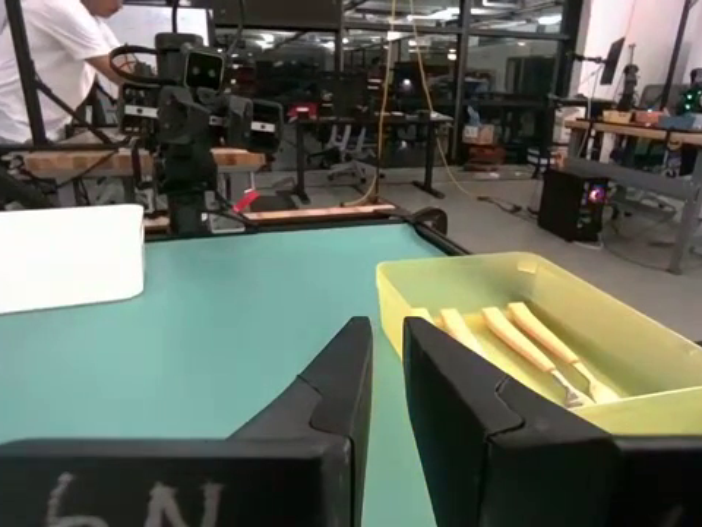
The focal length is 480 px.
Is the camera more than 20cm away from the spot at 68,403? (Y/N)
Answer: Y
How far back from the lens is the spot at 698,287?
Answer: 247.4cm
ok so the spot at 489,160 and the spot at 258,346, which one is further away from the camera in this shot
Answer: The spot at 489,160
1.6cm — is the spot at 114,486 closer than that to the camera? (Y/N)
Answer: N
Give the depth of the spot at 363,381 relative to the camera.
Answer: 7.5cm
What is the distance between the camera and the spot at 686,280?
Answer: 254.5cm
